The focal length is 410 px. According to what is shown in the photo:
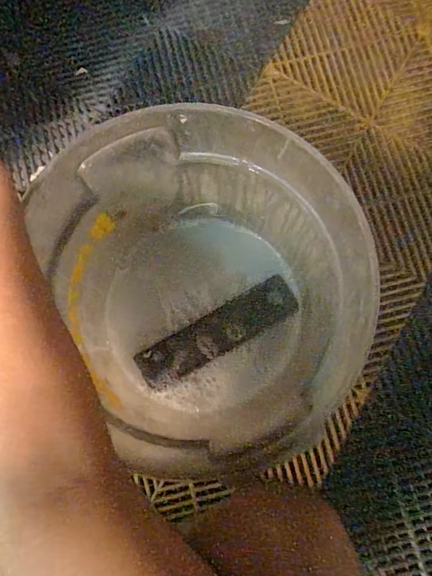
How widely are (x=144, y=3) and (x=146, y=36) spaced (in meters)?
0.055

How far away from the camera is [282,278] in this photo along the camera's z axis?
55.2cm

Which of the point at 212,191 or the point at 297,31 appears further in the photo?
the point at 297,31

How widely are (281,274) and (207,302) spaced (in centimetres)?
10.7

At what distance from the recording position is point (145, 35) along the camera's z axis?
0.694 metres

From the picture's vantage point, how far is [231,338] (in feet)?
1.791

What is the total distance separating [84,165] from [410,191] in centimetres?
45.1

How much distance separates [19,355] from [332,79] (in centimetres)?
62.5

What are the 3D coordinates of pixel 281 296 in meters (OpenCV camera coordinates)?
(0.086, 0.011, 0.547)

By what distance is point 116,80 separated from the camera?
68.8cm

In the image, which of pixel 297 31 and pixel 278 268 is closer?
pixel 278 268

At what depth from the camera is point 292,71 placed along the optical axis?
663 mm

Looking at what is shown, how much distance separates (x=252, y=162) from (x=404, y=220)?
0.283 m

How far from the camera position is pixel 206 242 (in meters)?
0.589

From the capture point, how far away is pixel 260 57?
673 mm

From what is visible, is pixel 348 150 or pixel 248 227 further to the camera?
pixel 348 150

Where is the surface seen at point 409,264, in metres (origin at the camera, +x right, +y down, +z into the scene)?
(0.272, -0.033, 0.581)

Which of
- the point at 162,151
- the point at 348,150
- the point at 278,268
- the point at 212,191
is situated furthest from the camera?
the point at 348,150

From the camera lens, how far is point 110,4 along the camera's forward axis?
0.687 meters

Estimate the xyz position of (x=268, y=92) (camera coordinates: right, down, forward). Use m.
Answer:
(0.084, -0.314, 0.665)

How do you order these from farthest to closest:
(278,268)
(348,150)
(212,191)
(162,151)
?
(348,150) > (278,268) > (212,191) > (162,151)

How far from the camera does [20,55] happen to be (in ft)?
2.178

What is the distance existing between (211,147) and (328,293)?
191 mm
